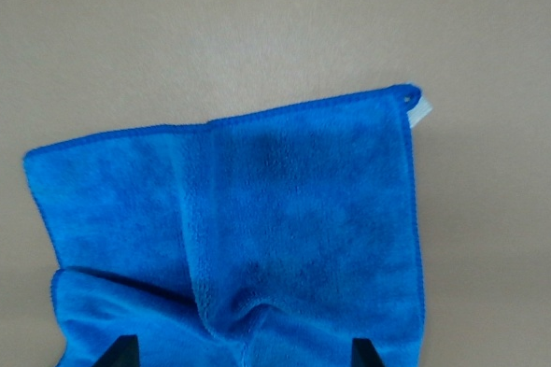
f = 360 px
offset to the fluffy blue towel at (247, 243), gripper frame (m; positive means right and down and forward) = [+0.00, -0.03, +0.08]
